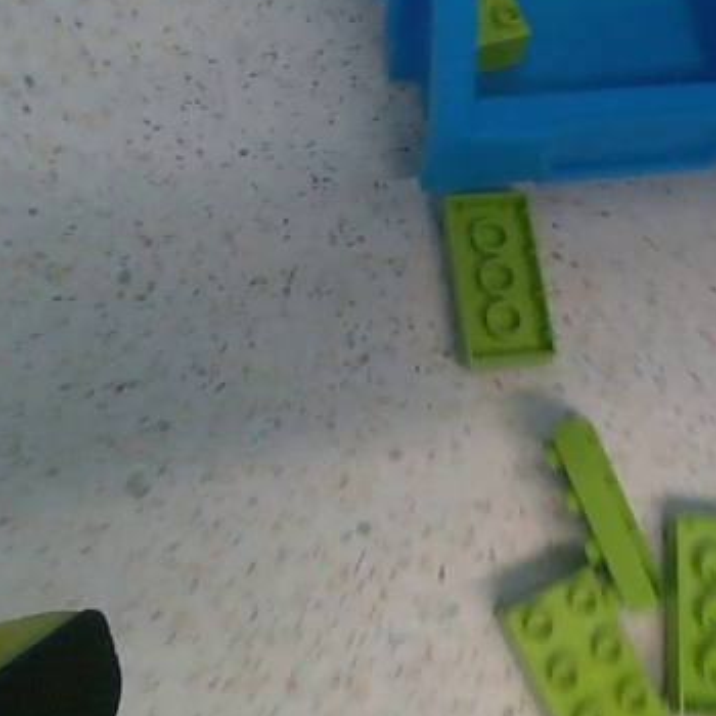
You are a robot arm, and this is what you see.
> Scanning sideways across the image, starting from which edge, left or right, would the green brick at (604,708) turn up later?
Left
> Which direction, right or left, would a camera pan that heads away from the green brick at (604,708)?
Left
